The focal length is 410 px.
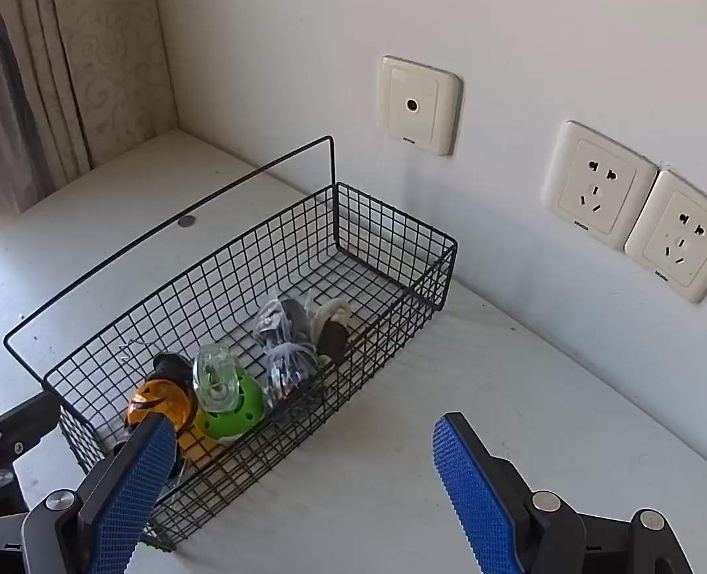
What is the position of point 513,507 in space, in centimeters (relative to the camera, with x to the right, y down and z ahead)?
(3.4, 4.4, 7.0)

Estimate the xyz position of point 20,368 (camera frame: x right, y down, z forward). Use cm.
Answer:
(-37.1, 8.7, 33.8)

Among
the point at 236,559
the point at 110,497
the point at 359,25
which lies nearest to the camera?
the point at 110,497

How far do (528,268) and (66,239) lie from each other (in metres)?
0.596

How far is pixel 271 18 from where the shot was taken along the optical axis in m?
0.400

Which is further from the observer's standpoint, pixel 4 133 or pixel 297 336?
pixel 4 133

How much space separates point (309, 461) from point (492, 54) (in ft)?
1.197

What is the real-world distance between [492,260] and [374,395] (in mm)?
183

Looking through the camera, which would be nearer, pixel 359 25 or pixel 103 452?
pixel 103 452

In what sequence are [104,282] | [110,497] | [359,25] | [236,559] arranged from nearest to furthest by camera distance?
[110,497] < [236,559] < [359,25] < [104,282]

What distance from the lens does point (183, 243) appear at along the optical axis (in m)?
0.476

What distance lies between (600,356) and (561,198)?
0.171 m

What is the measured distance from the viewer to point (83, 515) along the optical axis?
58mm

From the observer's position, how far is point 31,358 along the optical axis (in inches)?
13.73

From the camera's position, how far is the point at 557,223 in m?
0.329

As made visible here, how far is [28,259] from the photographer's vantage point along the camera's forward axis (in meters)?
0.451

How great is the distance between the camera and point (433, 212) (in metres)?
0.426

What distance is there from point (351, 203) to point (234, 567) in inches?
16.23

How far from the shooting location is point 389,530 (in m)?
0.269

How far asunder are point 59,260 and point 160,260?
16.5 cm

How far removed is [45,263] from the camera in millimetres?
447

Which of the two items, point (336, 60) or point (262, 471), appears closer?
point (262, 471)

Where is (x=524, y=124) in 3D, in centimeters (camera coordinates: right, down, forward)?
(14.5, -13.6, 30.0)
